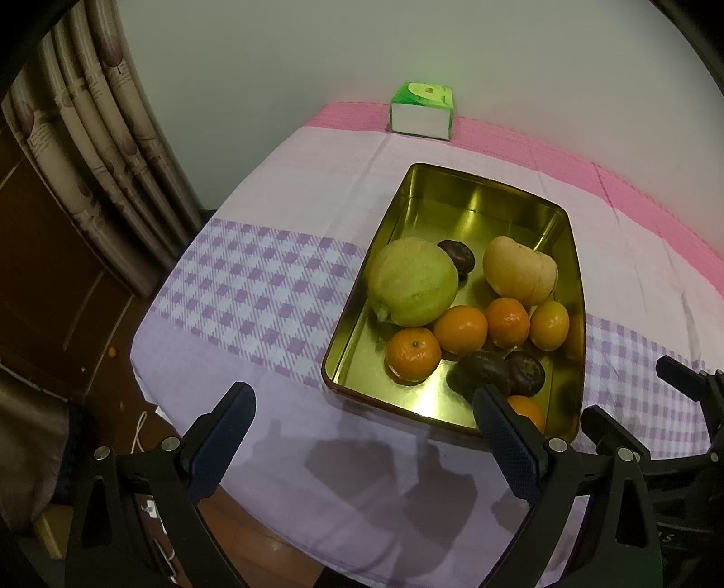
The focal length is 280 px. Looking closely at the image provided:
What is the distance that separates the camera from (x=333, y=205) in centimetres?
29.6

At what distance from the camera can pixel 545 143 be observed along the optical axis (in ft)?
1.246

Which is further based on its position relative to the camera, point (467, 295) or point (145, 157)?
point (145, 157)

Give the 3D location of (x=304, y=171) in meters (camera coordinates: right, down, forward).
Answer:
(-0.078, -0.181, 0.335)

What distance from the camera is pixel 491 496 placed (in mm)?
152

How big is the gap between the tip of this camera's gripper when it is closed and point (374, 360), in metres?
0.080

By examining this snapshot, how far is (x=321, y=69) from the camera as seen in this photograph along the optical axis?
40.8 cm

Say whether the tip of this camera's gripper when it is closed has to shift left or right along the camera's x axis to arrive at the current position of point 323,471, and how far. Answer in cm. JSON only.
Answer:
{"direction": "left", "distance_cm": 2.8}

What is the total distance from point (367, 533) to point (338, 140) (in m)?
0.477

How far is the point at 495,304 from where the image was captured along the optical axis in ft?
0.631

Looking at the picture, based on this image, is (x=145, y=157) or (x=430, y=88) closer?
(x=430, y=88)

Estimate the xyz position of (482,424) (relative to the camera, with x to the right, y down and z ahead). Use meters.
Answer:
(0.048, 0.047, 0.097)

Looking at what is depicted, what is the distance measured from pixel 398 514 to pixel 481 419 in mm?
115

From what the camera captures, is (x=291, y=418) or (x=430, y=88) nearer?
(x=291, y=418)

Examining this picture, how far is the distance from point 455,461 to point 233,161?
2.948 feet

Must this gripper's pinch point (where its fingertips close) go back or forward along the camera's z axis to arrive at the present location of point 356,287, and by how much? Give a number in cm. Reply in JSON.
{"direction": "forward", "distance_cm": 5.6}

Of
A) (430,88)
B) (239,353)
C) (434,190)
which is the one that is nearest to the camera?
(239,353)

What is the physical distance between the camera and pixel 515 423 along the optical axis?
7.7 cm

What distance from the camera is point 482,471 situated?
0.534ft

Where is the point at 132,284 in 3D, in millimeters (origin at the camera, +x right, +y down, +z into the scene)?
(-841, -81, 755)

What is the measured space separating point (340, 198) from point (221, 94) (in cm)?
57.1

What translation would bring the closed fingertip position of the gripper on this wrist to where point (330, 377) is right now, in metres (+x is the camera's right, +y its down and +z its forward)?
(-0.020, 0.009, 0.034)

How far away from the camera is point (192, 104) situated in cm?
52.1

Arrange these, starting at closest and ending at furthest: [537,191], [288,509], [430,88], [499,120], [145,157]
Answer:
1. [288,509]
2. [537,191]
3. [430,88]
4. [499,120]
5. [145,157]

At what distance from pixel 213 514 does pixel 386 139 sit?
94.3 centimetres

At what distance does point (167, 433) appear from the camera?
0.619 meters

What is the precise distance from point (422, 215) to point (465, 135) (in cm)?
24.5
